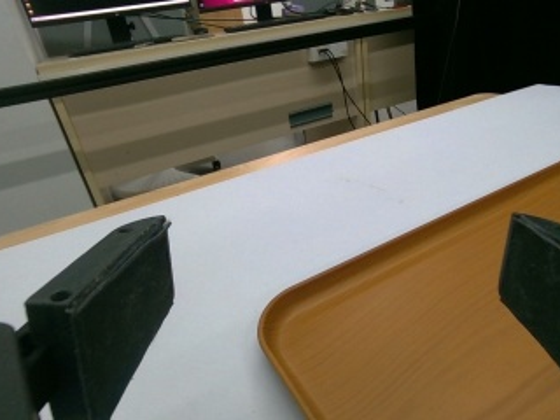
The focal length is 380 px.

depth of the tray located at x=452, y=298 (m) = 0.208
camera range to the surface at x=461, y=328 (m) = 0.189
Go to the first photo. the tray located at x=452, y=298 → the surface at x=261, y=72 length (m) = 1.342
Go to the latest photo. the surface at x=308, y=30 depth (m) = 1.213
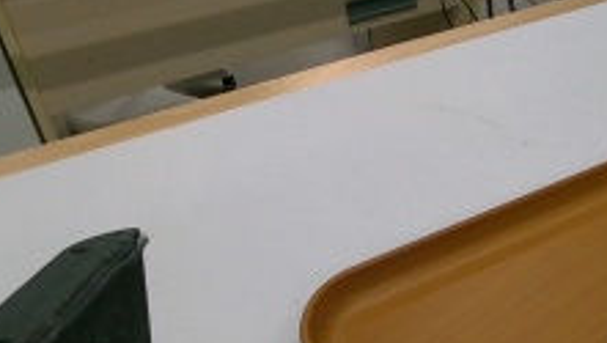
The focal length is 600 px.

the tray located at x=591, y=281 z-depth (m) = 0.216
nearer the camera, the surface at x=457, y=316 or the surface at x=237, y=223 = surface at x=457, y=316
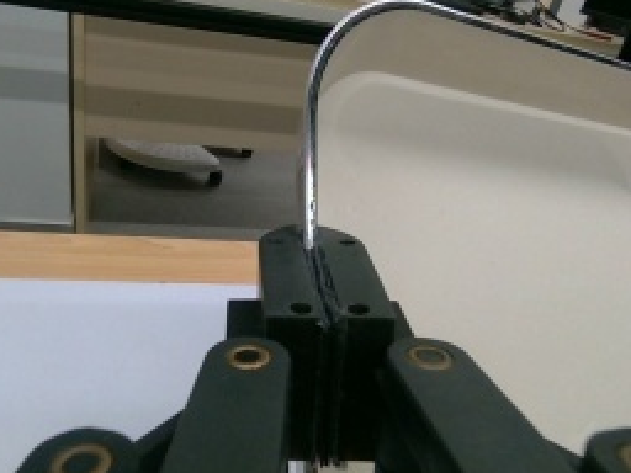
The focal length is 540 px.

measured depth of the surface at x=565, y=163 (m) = 0.220
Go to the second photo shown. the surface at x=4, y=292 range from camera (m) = 0.271
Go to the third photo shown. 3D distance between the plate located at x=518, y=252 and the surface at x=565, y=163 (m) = 0.047
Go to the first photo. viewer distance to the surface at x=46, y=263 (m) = 0.321
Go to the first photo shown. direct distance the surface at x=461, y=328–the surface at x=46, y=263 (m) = 0.316
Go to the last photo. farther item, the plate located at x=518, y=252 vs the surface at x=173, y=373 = surface at x=173, y=373
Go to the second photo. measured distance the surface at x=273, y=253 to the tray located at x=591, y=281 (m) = 0.131
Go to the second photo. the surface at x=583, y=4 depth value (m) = 0.594
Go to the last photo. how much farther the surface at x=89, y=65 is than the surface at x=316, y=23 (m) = 0.187
